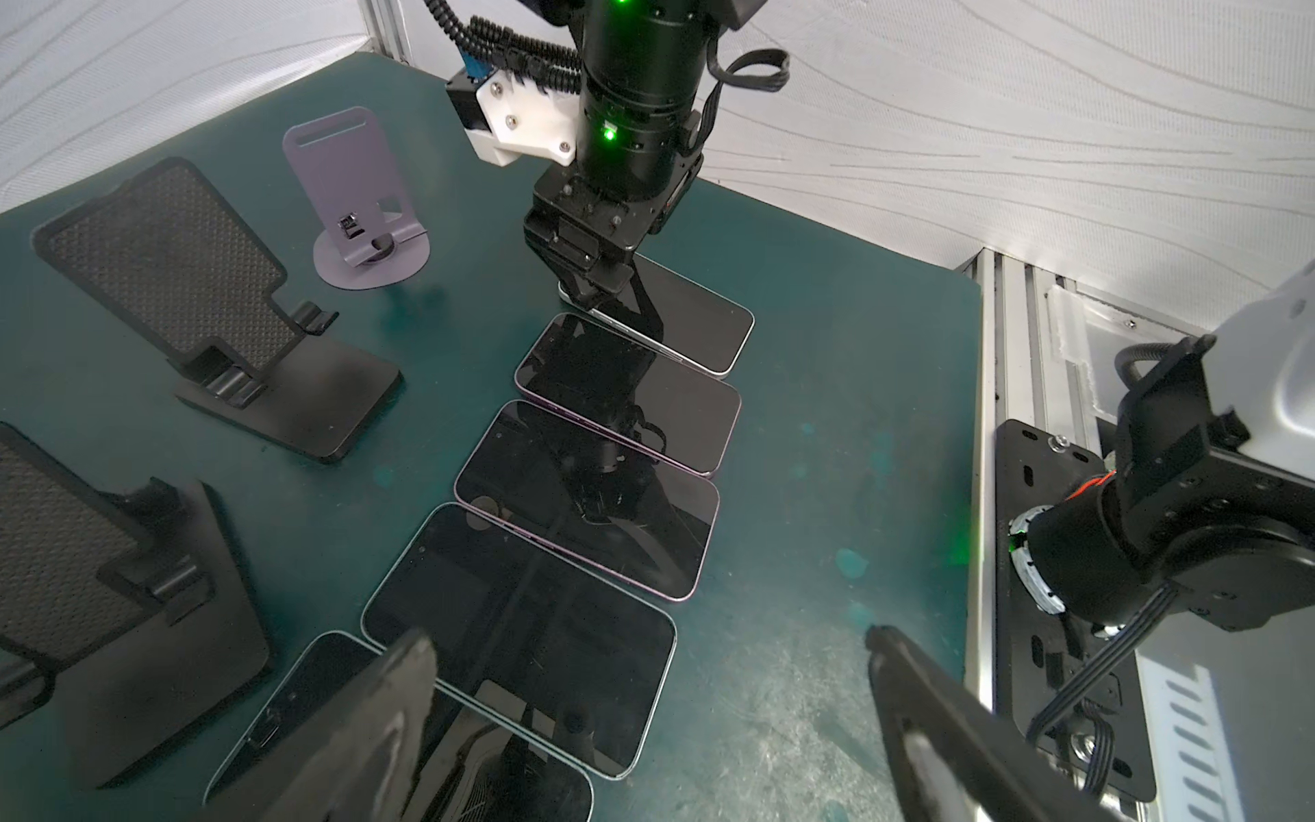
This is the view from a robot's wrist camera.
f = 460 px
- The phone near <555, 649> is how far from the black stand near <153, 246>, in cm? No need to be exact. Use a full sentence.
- As the crow flies, the black stand near <153, 246> to the phone near <555, 649> is 25 cm.
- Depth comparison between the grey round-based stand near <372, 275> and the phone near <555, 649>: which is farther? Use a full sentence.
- Depth comparison of the grey round-based stand near <372, 275> and the phone near <555, 649>: the farther is the grey round-based stand.
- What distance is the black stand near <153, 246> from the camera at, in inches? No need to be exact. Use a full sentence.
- The depth of the black stand near <153, 246> is 8 in.
